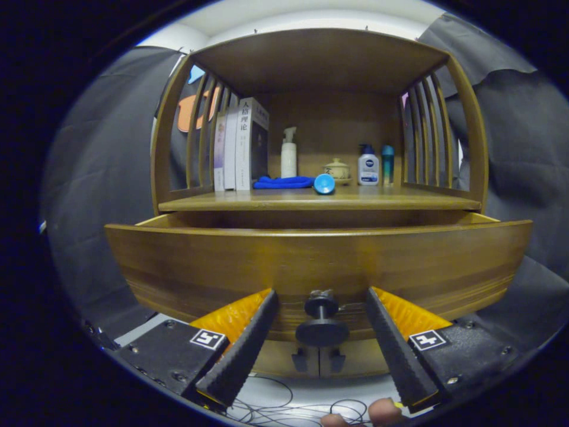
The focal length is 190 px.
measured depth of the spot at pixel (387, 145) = 49.4 centimetres.
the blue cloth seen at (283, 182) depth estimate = 46.1 centimetres.
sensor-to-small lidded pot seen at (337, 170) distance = 48.0 centimetres.
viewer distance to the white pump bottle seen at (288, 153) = 51.7 centimetres.
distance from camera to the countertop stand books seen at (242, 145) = 43.5 centimetres.
